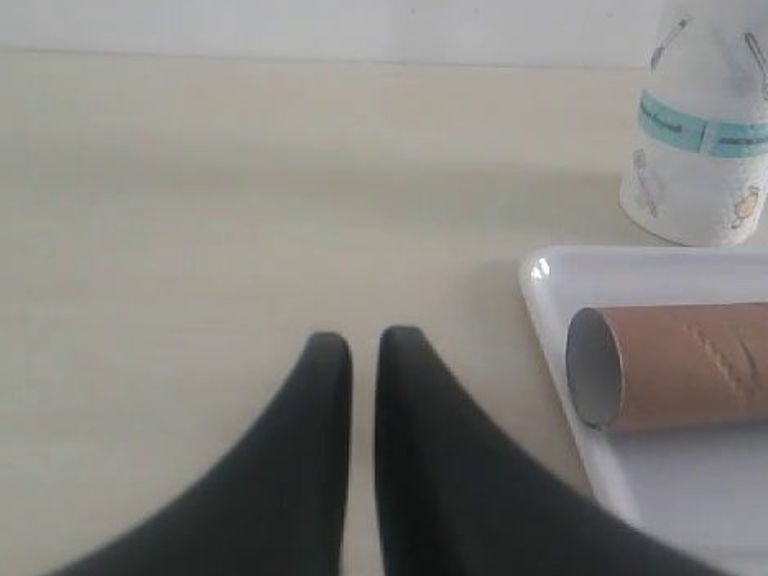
<question>Which of the roll or the tube sits with a smaller gap to the image's lower border?</question>
<answer>the tube</answer>
<question>If the photo were rotated a quarter turn counterclockwise, would the roll end up nearer the top or bottom?</question>
<answer>top</answer>
<question>I want to add a text label beside the tube on its side away from the gripper. Should it go to the right or left of the tube?</question>
<answer>right</answer>
